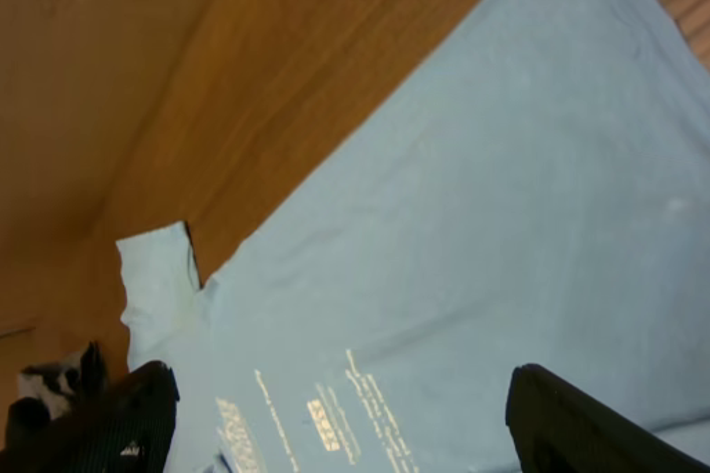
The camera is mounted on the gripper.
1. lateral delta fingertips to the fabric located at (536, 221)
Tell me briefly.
Best guess: 10.3 centimeters right.
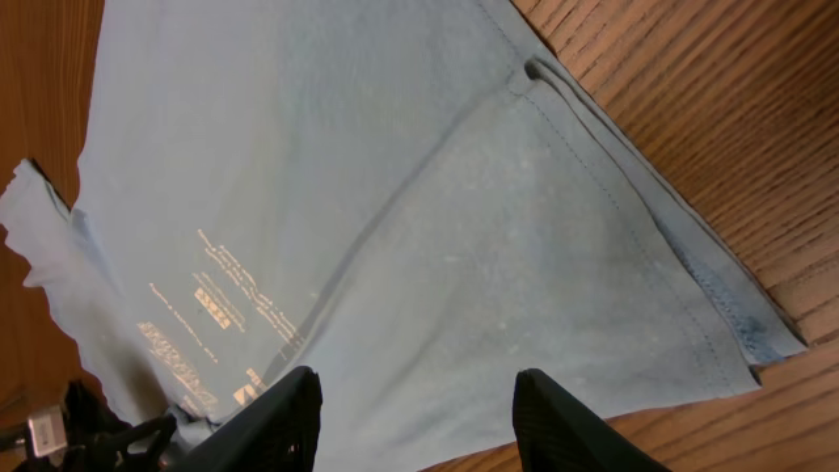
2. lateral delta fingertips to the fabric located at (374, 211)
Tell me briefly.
Best guess: 2.3 centimeters left.
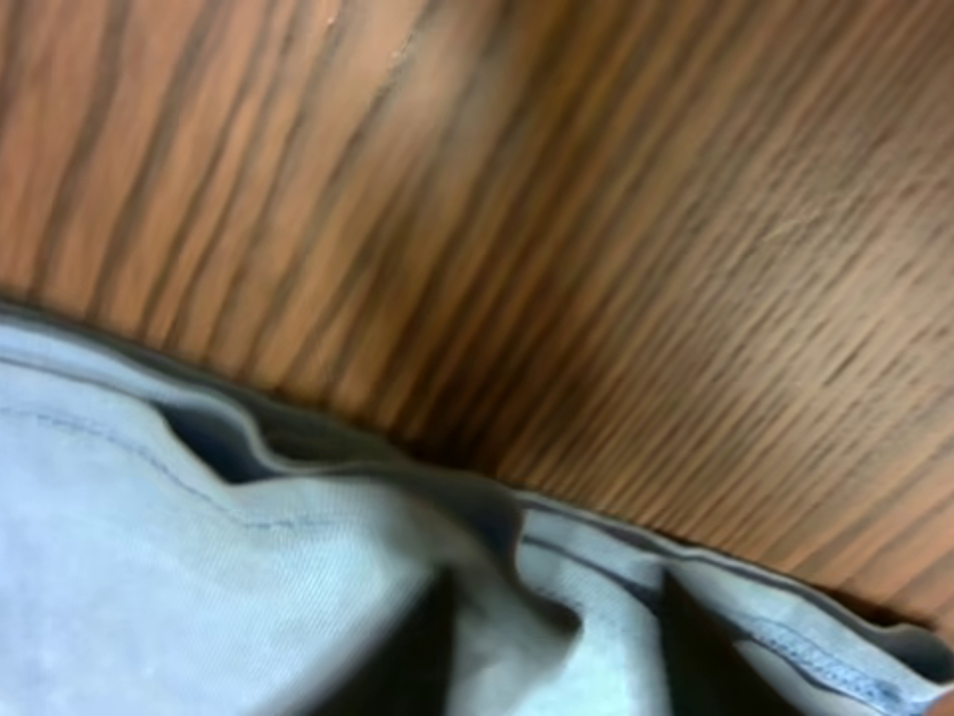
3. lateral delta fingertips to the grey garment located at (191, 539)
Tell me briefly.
Best guess: 6.4 centimeters left.
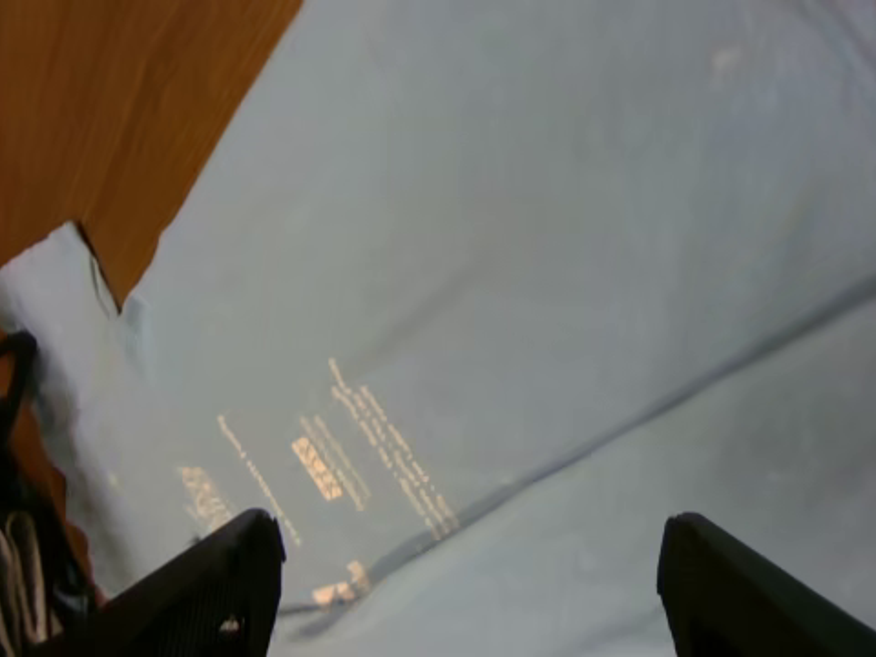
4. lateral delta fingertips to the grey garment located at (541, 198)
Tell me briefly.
Best guess: 2.6 centimeters right.
